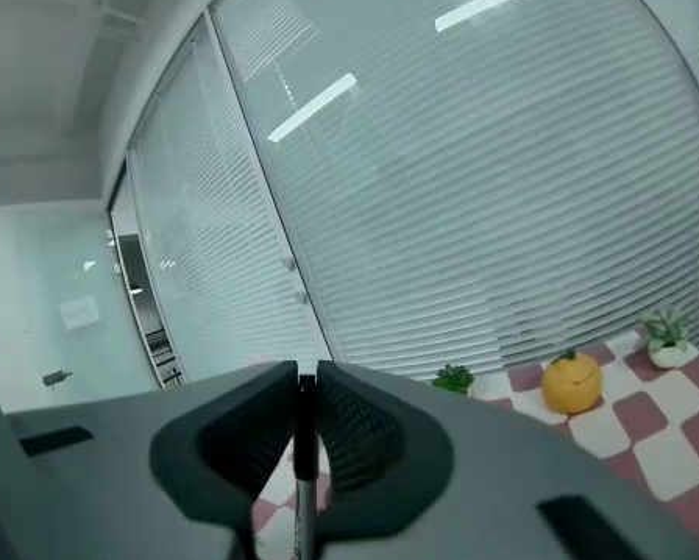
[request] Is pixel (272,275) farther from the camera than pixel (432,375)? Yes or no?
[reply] Yes
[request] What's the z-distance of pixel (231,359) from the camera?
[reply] It's about 878 millimeters away.
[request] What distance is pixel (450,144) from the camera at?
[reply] I'd estimate 409 millimeters.
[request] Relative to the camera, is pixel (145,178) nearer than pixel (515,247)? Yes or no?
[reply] No
